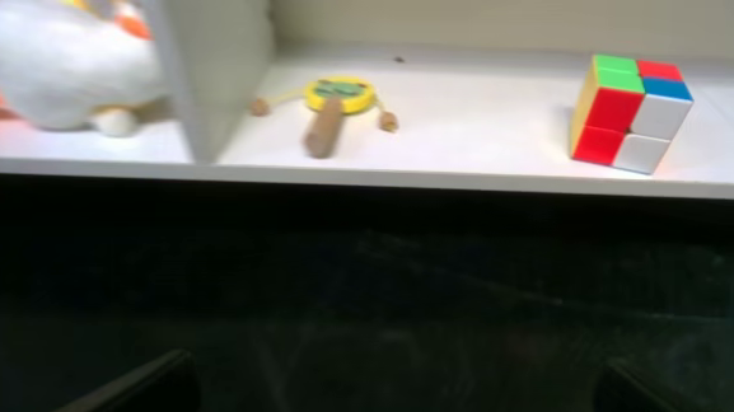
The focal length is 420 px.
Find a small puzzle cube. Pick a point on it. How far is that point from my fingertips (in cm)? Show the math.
Where the fingertips would meet: pixel (398, 361), depth ~ 9.9 cm
Small puzzle cube: pixel (635, 102), depth ~ 23.1 cm
Forward = object depth - fingertip depth = 23.1 - 9.9 = 13.2 cm
Right of the fingertips ~ 13.3 cm
Down from the fingertips ~ -10.3 cm
Distance = sqrt(forward**2 + right**2 + down**2) = sqrt(13.2**2 + 13.3**2 + (-10.3)**2) = 21.4 cm
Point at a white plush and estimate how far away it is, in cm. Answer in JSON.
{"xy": [75, 69], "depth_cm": 23.2}
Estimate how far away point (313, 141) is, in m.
0.26
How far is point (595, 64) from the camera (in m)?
0.25
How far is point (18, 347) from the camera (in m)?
0.26
